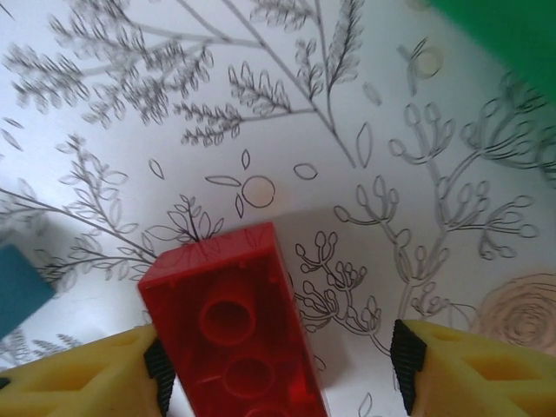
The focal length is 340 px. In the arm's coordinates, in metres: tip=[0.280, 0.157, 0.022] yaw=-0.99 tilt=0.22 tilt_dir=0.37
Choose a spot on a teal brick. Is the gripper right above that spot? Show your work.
Teal brick: at (17, 287)
Where the gripper would land: (284, 337)
Offset right in the image ≈ -0.071 m
Offset up in the image ≈ 0.016 m
Image right, in the arm's axes = (cos(yaw), sin(yaw)) = (cos(-0.99), sin(-0.99)) = (0.549, -0.836)
Image up, in the arm's axes = (-sin(yaw), cos(yaw)) = (0.836, 0.549)
Move = offset right · image right + offset up · image up = -0.071 · (0.549, -0.836) + 0.016 · (0.836, 0.549) = (-0.026, 0.068) m
New position = tip + move = (0.280, 0.157) + (-0.026, 0.068) = (0.254, 0.225) m
Distance to move = √((-0.026)² + 0.068²) = 0.073 m
Lined up (within 0.02 m)? 0.073 ≥ 0.02, so no
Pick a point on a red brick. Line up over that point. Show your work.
Red brick: at (227, 326)
Where the gripper would land: (284, 337)
Offset right in the image ≈ -0.014 m
Offset up in the image ≈ 0.010 m
Image right, in the arm's axes = (cos(yaw), sin(yaw)) = (cos(-0.99), sin(-0.99)) = (0.549, -0.836)
Image up, in the arm's axes = (-sin(yaw), cos(yaw)) = (0.836, 0.549)
Move = offset right · image right + offset up · image up = -0.014 · (0.549, -0.836) + 0.010 · (0.836, 0.549) = (0.001, 0.017) m
New position = tip + move = (0.280, 0.157) + (0.001, 0.017) = (0.281, 0.174) m
Distance to move = √(0.001² + 0.017²) = 0.017 m
Already lined up (within 0.02 m)? 0.017 < 0.02, so yes
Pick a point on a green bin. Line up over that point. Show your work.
Green bin: at (512, 35)
Where the gripper would land: (284, 337)
Offset right in the image ≈ 0.060 m
Offset up in the image ≈ 0.078 m
Image right, in the arm's axes = (cos(yaw), sin(yaw)) = (cos(-0.99), sin(-0.99)) = (0.549, -0.836)
Image up, in the arm's axes = (-sin(yaw), cos(yaw)) = (0.836, 0.549)
Move = offset right · image right + offset up · image up = 0.060 · (0.549, -0.836) + 0.078 · (0.836, 0.549) = (0.098, -0.007) m
New position = tip + move = (0.280, 0.157) + (0.098, -0.007) = (0.378, 0.150) m
Distance to move = √(0.098² + (-0.007)²) = 0.098 m
Already lined up (within 0.02 m)? 0.098 ≥ 0.02, so no
